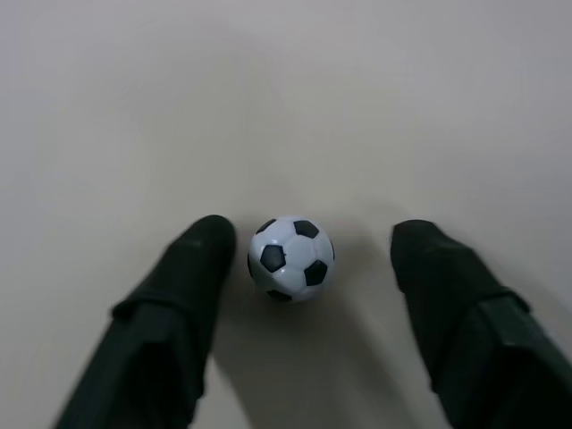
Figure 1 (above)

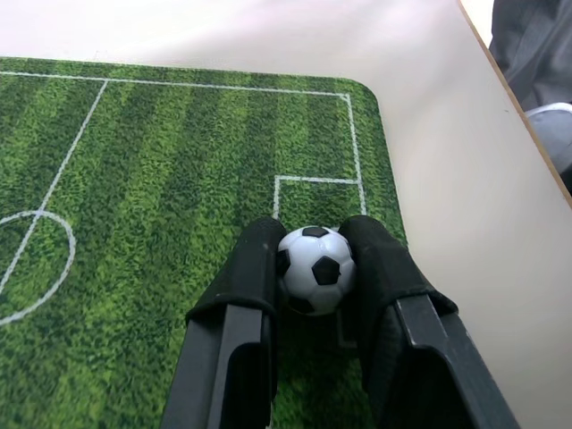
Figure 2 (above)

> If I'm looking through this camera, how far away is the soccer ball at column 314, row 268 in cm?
7.7
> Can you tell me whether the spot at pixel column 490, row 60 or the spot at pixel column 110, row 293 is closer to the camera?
spot at pixel column 110, row 293
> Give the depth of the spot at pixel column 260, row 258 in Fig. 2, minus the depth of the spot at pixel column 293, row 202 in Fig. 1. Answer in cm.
-3.7
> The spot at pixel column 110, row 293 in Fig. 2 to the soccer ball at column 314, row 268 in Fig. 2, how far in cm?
6.0
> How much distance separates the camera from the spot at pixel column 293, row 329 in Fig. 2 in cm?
8.9
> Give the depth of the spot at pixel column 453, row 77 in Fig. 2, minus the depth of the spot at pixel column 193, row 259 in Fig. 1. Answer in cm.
8.3
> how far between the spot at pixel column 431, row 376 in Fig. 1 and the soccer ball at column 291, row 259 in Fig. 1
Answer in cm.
4.0
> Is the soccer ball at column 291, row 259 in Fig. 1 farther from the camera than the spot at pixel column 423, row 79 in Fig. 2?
Nope.
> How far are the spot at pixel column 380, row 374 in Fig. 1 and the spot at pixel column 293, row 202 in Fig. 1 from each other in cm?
5.3
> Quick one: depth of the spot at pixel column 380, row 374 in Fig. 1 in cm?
8.5
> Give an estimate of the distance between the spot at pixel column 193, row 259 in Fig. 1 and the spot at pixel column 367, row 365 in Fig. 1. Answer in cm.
4.9
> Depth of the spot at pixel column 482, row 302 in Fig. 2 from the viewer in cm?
10.0
